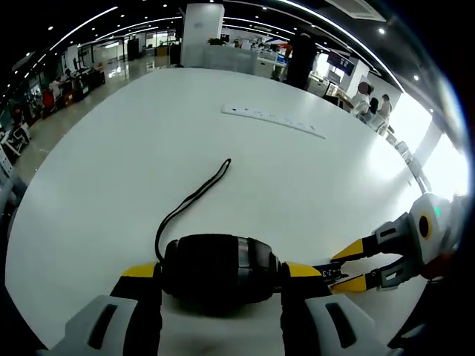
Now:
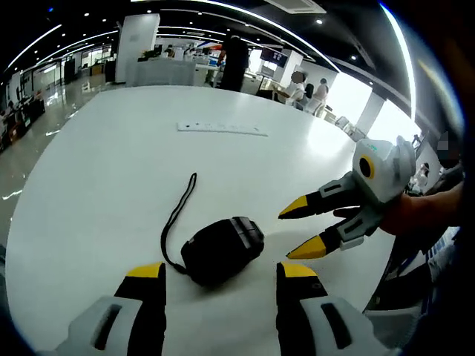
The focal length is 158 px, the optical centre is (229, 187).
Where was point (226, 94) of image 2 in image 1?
[287, 88]
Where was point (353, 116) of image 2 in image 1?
[412, 144]
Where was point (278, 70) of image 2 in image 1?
[345, 77]
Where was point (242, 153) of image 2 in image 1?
[288, 150]
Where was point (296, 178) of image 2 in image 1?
[344, 196]
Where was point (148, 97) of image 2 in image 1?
[203, 78]
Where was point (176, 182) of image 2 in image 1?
[198, 166]
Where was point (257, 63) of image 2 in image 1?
[325, 67]
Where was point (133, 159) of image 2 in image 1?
[164, 133]
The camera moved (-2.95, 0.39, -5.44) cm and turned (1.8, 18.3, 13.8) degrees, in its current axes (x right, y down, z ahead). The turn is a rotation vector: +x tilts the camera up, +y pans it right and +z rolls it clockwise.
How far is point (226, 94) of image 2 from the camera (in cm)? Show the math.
In image 1: (287, 88)
Lens distortion: too large to triangulate
Depth by eye ≈ 68.4 cm
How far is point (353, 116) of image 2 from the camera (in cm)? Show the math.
In image 1: (412, 144)
Lens distortion: too large to triangulate
Depth by eye ≈ 319.1 cm
